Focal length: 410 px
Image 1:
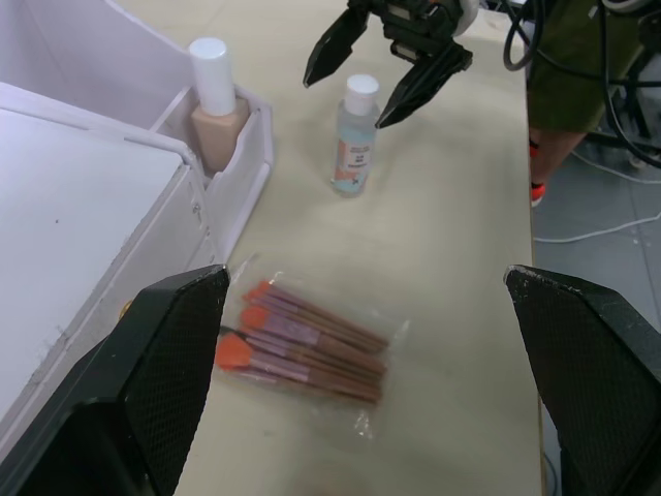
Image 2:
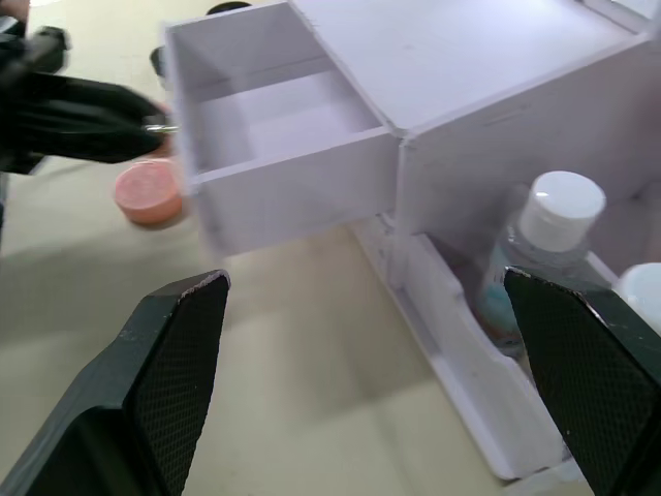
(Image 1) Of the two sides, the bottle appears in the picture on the left.
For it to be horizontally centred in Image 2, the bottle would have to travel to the left.
